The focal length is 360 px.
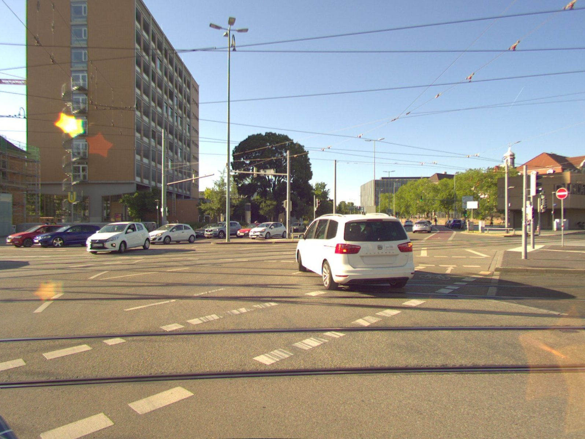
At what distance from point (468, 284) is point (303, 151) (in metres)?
66.2

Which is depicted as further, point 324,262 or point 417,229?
point 324,262

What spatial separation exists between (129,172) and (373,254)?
5721cm

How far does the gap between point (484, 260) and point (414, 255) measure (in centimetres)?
871

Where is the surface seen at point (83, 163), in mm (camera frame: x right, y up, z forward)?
(-33827, 8787, 56584)

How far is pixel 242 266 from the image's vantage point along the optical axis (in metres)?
13.0

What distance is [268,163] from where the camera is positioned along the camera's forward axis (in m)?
71.8

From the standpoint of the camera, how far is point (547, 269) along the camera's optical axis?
11426mm

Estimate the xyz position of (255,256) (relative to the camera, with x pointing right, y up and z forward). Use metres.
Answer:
(-1.66, -1.62, 16.12)

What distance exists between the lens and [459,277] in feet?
33.7

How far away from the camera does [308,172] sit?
245 feet

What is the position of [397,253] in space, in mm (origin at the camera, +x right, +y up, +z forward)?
(2037, -644, 7344)

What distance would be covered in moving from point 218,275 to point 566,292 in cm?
830

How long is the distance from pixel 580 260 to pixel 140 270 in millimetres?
16323

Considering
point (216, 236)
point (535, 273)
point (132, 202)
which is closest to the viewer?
point (535, 273)

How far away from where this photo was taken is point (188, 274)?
35.4 ft

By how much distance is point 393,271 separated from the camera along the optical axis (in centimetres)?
729

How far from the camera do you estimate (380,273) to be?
7.21 m

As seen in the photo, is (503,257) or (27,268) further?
(503,257)

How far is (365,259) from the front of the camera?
7227 mm

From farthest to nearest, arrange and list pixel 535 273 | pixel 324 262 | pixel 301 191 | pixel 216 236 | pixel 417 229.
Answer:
pixel 301 191
pixel 216 236
pixel 535 273
pixel 324 262
pixel 417 229

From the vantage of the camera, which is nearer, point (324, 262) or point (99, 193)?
point (324, 262)

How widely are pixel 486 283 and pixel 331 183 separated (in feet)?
86.5
